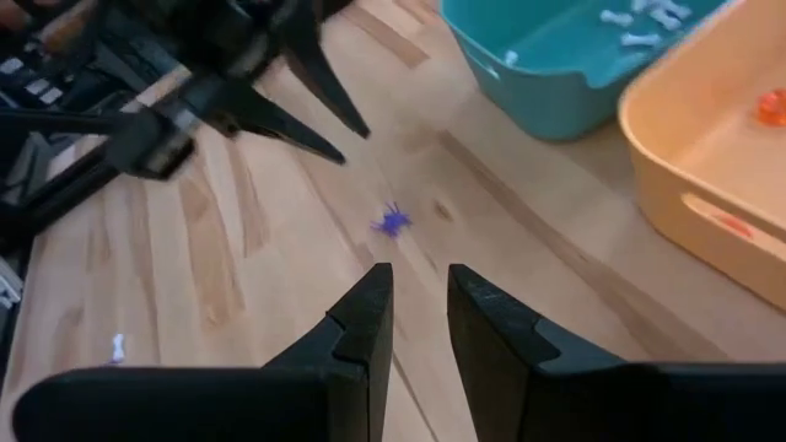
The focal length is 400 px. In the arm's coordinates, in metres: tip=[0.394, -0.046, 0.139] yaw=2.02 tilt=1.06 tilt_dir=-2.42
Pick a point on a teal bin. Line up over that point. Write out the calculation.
Teal bin: at (558, 87)
Where the gripper would land: (523, 398)
Gap right in the image: about 0.061 m
Gap up in the image: about 0.148 m
Image right, in the arm's axes = (cos(yaw), sin(yaw)) = (cos(2.02), sin(2.02)) = (-0.434, 0.901)
Image up, in the arm's axes = (-sin(yaw), cos(yaw)) = (-0.901, -0.434)
Move = gap right * image right + gap up * image up = 0.061 * (-0.434, 0.901) + 0.148 * (-0.901, -0.434) = (-0.160, -0.009) m
New position = tip + move = (0.394, -0.046) + (-0.160, -0.009) = (0.234, -0.055) m
Distance to move = sqrt((-0.160)^2 + (-0.009)^2) = 0.160 m
Already lined up (within 0.02 m)? 0.160 >= 0.02, so no
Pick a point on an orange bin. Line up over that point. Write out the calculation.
Orange bin: at (708, 151)
Where the gripper would land: (523, 398)
Gap right in the image: about 0.134 m
Gap up in the image: about 0.123 m
Image right, in the arm's axes = (cos(yaw), sin(yaw)) = (cos(2.02), sin(2.02)) = (-0.434, 0.901)
Image up, in the arm's axes = (-sin(yaw), cos(yaw)) = (-0.901, -0.434)
Move = gap right * image right + gap up * image up = 0.134 * (-0.434, 0.901) + 0.123 * (-0.901, -0.434) = (-0.169, 0.067) m
New position = tip + move = (0.394, -0.046) + (-0.169, 0.067) = (0.225, 0.021) m
Distance to move = sqrt((-0.169)^2 + 0.067^2) = 0.182 m
Already lined up (within 0.02 m)? 0.182 >= 0.02, so no
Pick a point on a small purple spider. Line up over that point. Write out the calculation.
Small purple spider: at (397, 220)
Where the gripper would land: (523, 398)
Gap right in the image: about -0.068 m
Gap up in the image: about 0.133 m
Image right, in the arm's axes = (cos(yaw), sin(yaw)) = (cos(2.02), sin(2.02)) = (-0.434, 0.901)
Image up, in the arm's axes = (-sin(yaw), cos(yaw)) = (-0.901, -0.434)
Move = gap right * image right + gap up * image up = -0.068 * (-0.434, 0.901) + 0.133 * (-0.901, -0.434) = (-0.090, -0.119) m
New position = tip + move = (0.394, -0.046) + (-0.090, -0.119) = (0.304, -0.165) m
Distance to move = sqrt((-0.090)^2 + (-0.119)^2) = 0.149 m
Already lined up (within 0.02 m)? 0.149 >= 0.02, so no
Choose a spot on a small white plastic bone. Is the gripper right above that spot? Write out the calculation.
Small white plastic bone: at (620, 19)
Where the gripper would land: (523, 398)
Gap right in the image: about 0.131 m
Gap up in the image: about 0.265 m
Image right, in the arm's axes = (cos(yaw), sin(yaw)) = (cos(2.02), sin(2.02)) = (-0.434, 0.901)
Image up, in the arm's axes = (-sin(yaw), cos(yaw)) = (-0.901, -0.434)
Move = gap right * image right + gap up * image up = 0.131 * (-0.434, 0.901) + 0.265 * (-0.901, -0.434) = (-0.296, 0.003) m
New position = tip + move = (0.394, -0.046) + (-0.296, 0.003) = (0.098, -0.043) m
Distance to move = sqrt((-0.296)^2 + 0.003^2) = 0.296 m
Lined up (within 0.02 m)? 0.296 >= 0.02, so no
